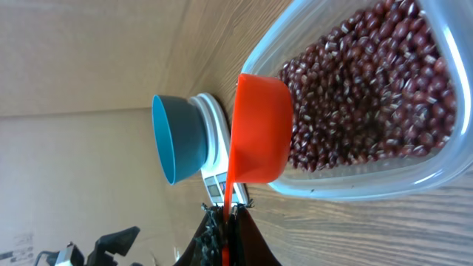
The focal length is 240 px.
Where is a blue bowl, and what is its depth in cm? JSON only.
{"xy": [178, 121], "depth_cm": 37.6}
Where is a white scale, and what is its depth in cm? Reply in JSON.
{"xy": [214, 169], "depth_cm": 45.1}
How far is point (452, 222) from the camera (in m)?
0.151
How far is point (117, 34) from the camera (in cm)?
57.7
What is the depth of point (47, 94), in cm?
79.8
